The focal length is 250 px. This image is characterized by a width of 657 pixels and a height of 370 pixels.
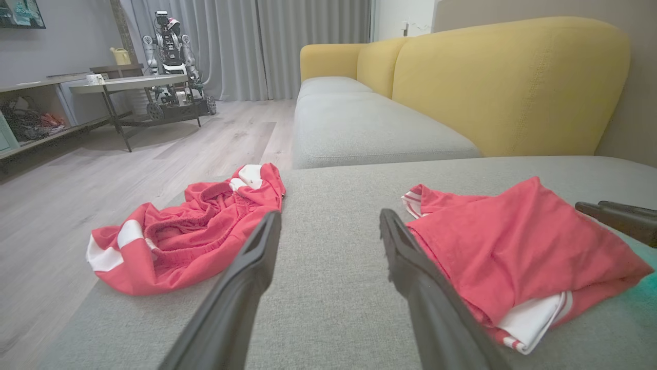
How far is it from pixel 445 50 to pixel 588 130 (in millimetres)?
553

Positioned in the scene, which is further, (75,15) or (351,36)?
(351,36)

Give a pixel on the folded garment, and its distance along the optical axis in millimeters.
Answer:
[514,241], 248 millimeters

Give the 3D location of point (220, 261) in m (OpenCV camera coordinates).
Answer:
(-0.116, 0.092, 0.273)

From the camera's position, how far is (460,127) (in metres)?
0.863

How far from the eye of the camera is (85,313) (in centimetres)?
25.4

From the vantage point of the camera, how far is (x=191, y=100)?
251.5cm

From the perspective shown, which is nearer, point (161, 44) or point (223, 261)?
point (223, 261)

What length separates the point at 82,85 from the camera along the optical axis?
1596mm

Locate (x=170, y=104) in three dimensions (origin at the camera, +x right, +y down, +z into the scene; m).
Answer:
(-1.553, -0.727, 2.479)

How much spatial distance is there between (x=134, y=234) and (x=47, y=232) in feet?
3.861

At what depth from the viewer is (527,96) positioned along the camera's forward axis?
2.013ft

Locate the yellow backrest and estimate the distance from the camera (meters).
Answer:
(514, 77), 0.635 meters

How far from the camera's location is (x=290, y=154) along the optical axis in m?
1.617

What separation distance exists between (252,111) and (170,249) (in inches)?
106.34

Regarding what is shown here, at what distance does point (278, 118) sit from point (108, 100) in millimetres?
1294

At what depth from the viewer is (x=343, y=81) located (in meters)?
2.080

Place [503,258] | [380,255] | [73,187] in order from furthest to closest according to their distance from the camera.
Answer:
[73,187] → [380,255] → [503,258]

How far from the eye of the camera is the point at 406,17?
2000mm
